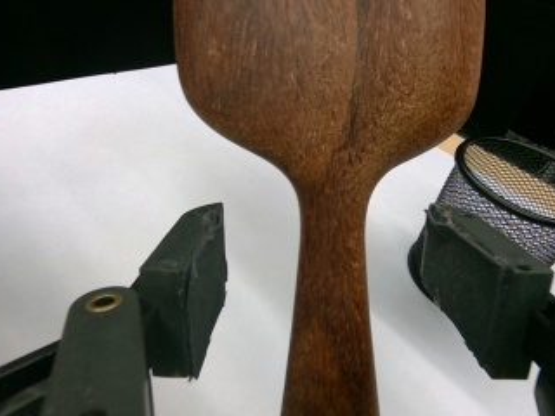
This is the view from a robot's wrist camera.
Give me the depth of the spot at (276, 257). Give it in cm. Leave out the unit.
27.8
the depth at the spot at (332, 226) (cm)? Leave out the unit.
9.3
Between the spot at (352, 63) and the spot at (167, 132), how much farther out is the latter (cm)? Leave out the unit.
29.4
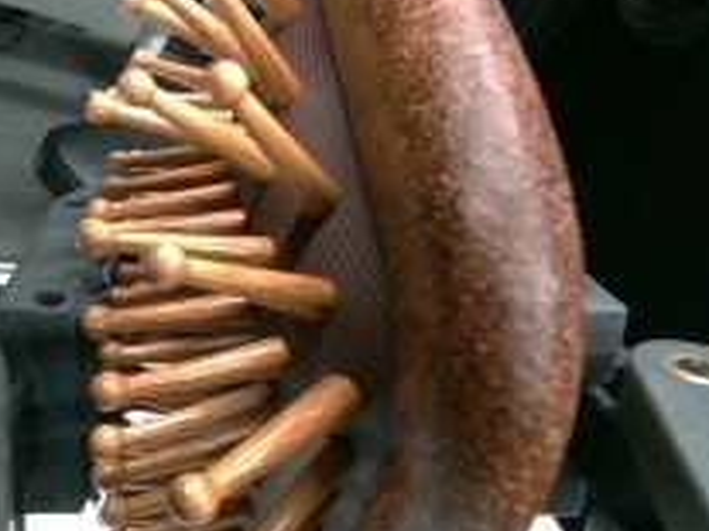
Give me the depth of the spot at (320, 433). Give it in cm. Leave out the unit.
7.2
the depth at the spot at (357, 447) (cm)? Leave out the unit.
7.5
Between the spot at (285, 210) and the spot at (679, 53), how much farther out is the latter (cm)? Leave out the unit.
113.4
